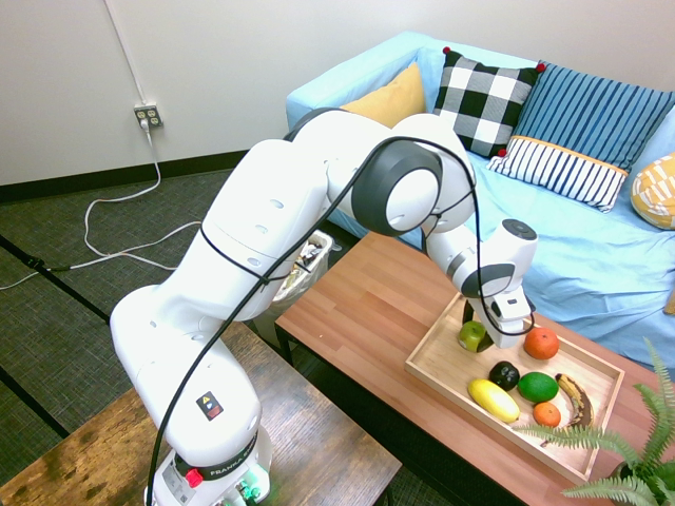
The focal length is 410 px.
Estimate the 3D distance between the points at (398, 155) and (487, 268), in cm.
39.9
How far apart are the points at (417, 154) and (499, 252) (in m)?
0.398
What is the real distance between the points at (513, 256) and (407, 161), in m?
0.437
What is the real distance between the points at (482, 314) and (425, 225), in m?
0.401
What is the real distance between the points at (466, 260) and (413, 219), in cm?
35.7
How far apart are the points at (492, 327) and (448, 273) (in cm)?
19.0
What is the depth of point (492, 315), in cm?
87.6
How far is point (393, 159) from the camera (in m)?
0.410
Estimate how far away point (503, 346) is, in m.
0.847
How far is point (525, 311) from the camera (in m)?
0.813
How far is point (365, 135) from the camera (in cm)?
44.4
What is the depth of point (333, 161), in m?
0.452
